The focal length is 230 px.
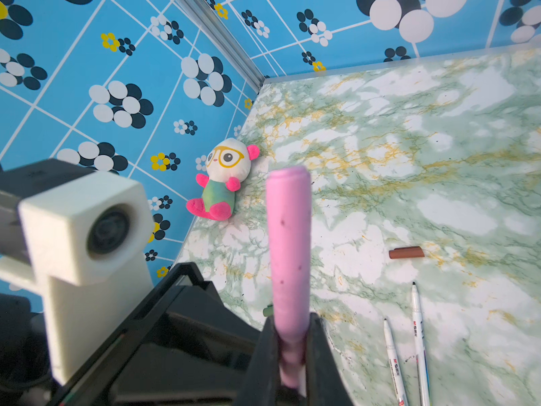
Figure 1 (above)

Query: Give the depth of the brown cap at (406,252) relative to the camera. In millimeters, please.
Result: 288 millimeters
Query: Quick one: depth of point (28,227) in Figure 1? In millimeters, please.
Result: 80 millimeters
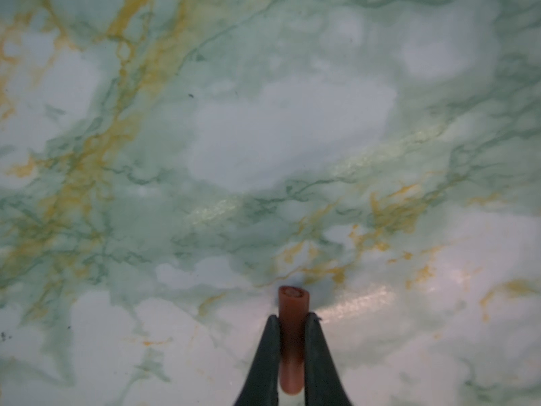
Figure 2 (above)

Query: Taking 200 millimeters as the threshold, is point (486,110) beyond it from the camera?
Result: no
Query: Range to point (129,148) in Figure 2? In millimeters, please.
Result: 101 millimeters
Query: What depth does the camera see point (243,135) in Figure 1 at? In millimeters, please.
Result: 647 millimeters
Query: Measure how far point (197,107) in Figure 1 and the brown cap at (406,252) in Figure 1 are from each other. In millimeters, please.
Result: 611 millimeters
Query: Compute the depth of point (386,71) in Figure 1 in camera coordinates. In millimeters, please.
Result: 417 millimeters
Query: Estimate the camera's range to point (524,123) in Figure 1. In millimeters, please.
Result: 258 millimeters
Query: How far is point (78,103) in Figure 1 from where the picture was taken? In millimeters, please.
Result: 494 millimeters
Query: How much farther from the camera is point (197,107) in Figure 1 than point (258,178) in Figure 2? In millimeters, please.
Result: 553 millimeters
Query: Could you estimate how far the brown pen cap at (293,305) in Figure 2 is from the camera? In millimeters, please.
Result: 91 millimeters
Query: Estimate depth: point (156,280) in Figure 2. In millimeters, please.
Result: 113 millimeters
